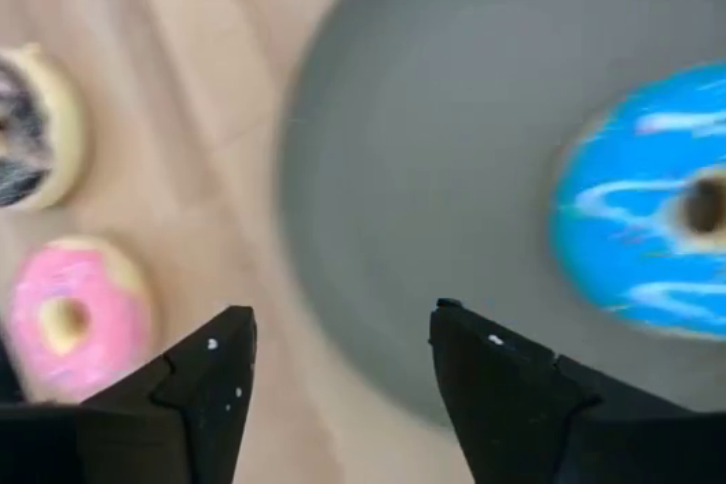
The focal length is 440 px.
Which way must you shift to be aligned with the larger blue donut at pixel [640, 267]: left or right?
right
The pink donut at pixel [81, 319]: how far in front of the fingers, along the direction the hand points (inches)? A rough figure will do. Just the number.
4
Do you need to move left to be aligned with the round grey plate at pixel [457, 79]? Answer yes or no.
no
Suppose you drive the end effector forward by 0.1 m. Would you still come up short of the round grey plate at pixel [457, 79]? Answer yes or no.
no
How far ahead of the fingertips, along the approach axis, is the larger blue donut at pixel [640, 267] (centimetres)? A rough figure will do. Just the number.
2
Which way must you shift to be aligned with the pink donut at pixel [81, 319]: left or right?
left
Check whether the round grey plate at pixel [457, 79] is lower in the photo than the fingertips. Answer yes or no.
no
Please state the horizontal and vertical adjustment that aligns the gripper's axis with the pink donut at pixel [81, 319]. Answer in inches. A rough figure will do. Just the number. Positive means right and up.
-5, -3
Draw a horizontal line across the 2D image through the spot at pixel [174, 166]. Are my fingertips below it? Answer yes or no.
yes
